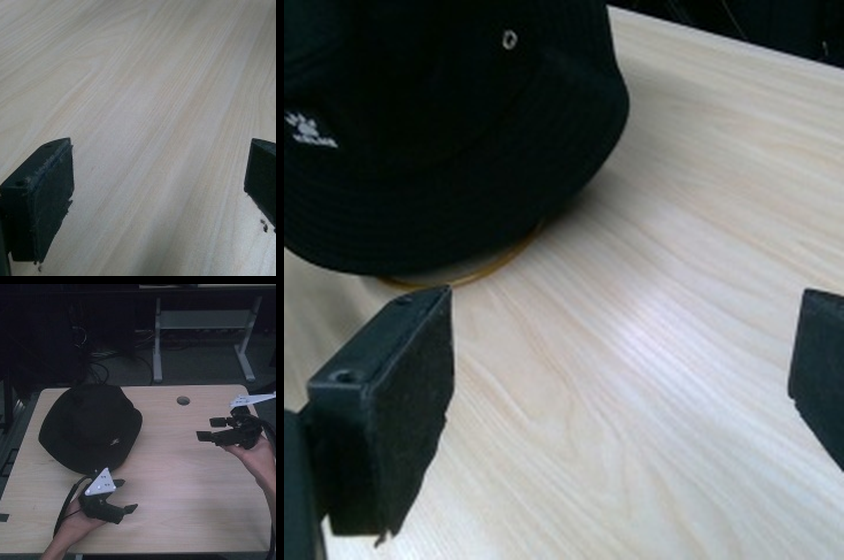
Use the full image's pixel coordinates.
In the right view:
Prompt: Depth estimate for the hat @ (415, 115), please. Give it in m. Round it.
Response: 0.25 meters

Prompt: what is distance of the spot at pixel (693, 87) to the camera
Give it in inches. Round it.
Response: 17 inches

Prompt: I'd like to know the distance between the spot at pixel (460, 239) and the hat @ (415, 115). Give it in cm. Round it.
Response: 9 centimeters

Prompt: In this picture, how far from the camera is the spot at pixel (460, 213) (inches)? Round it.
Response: 12 inches

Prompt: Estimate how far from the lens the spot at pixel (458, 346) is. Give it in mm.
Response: 324 millimeters

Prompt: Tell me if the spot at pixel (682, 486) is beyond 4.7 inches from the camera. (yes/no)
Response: yes

